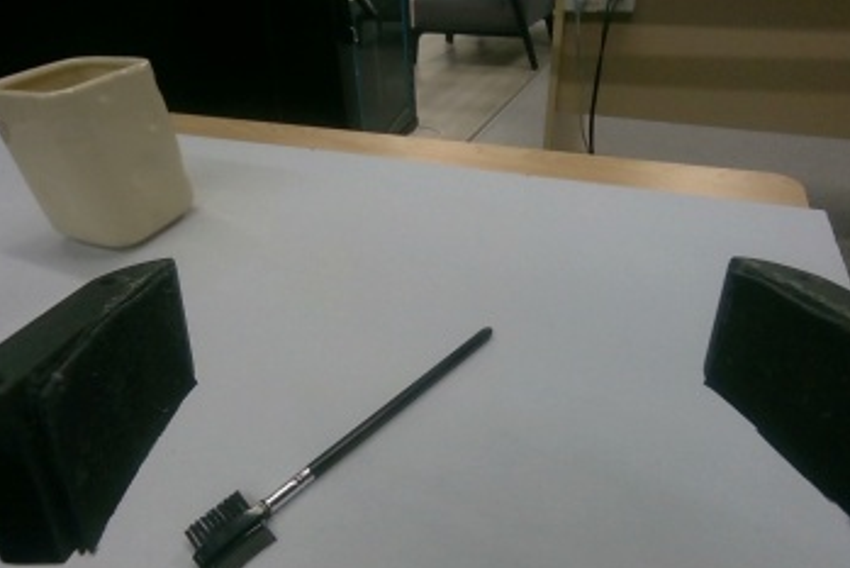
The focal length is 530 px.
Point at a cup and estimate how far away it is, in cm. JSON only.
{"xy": [91, 149], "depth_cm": 32.0}
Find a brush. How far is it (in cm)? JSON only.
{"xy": [344, 447], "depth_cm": 22.0}
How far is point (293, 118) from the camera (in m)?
1.609
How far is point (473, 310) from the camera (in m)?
0.290
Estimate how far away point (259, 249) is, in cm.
35.7
